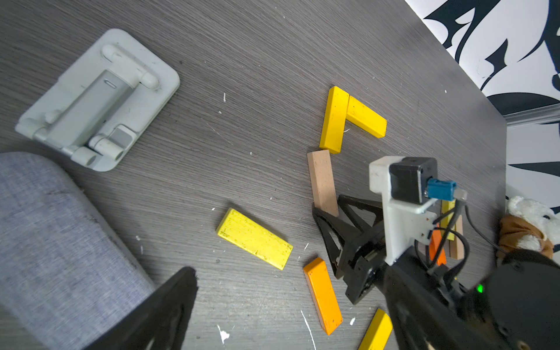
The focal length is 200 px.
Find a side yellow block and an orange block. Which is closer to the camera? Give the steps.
Side yellow block: pixel (337, 102), depth ≈ 28.5 cm
Orange block: pixel (316, 270), depth ≈ 24.7 cm
Comparison: 24.7 < 28.5
Closer: orange block
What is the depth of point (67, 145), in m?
0.14
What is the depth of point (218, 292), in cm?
20.7
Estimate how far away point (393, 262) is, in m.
0.18
